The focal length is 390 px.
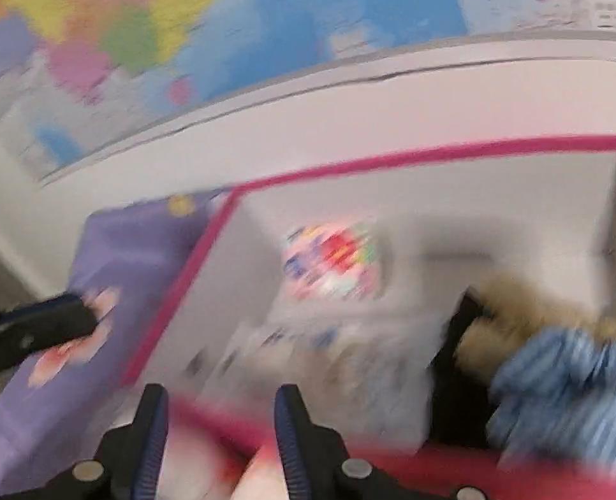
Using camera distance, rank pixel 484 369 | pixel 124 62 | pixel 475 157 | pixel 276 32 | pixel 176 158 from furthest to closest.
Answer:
pixel 176 158, pixel 124 62, pixel 276 32, pixel 475 157, pixel 484 369

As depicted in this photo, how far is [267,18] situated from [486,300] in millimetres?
240

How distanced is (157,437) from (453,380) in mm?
147

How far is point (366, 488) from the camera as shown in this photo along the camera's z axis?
0.223 feet

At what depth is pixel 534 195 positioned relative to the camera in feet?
0.692

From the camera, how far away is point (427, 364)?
212 mm

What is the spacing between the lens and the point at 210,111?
351mm

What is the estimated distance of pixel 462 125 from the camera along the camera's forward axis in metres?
0.262

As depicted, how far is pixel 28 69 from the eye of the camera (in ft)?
1.276

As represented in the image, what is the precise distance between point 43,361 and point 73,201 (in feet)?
1.070

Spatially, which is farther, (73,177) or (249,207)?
(73,177)

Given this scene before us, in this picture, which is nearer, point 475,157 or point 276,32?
point 475,157

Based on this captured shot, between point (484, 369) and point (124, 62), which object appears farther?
point (124, 62)

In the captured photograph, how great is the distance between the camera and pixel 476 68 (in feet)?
0.744

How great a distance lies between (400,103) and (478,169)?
0.087 metres

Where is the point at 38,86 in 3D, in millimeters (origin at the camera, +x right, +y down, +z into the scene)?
(-346, -241, 411)

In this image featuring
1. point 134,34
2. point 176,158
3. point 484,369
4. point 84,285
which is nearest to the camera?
point 484,369

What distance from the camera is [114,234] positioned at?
0.531 meters

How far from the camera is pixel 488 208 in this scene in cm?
23.1

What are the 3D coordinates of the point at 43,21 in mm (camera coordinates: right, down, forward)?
(-277, -279, 319)

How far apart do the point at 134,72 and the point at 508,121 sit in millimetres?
339

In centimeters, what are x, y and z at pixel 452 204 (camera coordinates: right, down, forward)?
(9.4, -3.1, 24.1)

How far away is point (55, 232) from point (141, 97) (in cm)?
59.5
